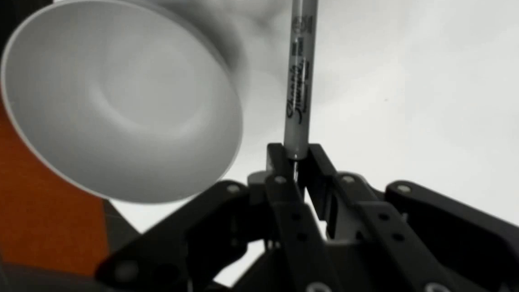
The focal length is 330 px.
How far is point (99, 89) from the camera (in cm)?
29.5
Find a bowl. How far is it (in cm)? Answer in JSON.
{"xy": [134, 101], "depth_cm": 30.3}
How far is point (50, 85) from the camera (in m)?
0.264
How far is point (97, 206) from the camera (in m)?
1.483
